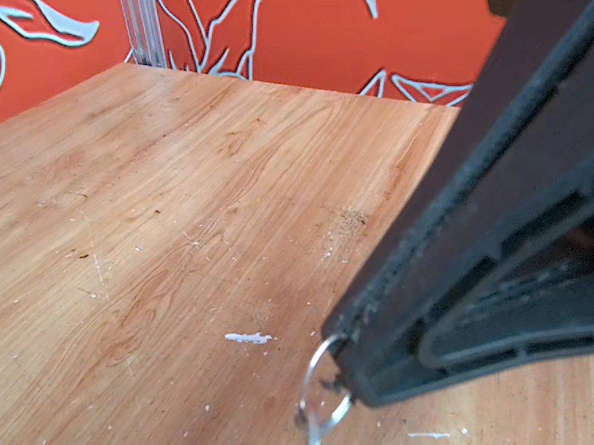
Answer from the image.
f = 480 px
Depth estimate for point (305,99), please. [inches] 23.2 inches
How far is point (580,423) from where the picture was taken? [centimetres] 23.6 centimetres
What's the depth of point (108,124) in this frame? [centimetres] 55.5 centimetres
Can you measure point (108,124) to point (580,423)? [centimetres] 51.4 centimetres
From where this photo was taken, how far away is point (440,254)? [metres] 0.076 metres
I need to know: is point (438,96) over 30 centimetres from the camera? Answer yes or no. Yes
